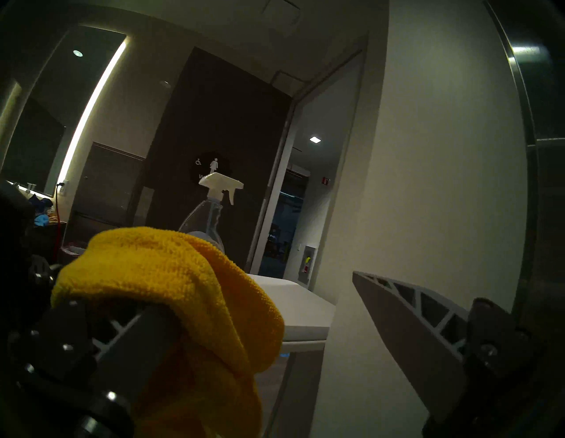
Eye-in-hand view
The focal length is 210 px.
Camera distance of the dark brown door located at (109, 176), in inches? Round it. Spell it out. fifty-six inches
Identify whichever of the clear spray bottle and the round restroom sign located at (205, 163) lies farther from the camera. the round restroom sign
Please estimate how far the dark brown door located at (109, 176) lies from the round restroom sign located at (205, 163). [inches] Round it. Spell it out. twenty-eight inches
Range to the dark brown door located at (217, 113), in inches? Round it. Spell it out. sixty-one inches
